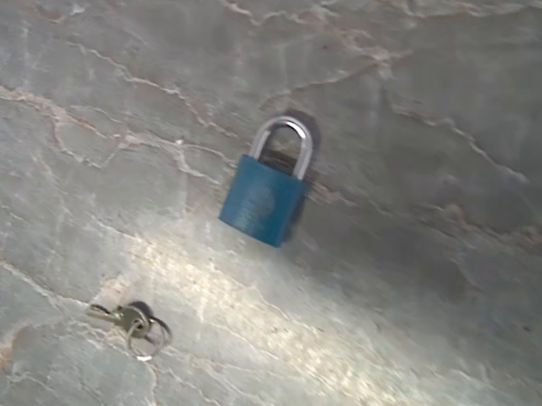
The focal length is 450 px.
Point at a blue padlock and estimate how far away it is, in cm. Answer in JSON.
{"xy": [263, 199], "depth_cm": 15.9}
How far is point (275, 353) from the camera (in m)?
0.174
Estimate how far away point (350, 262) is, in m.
0.163
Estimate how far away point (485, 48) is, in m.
0.146
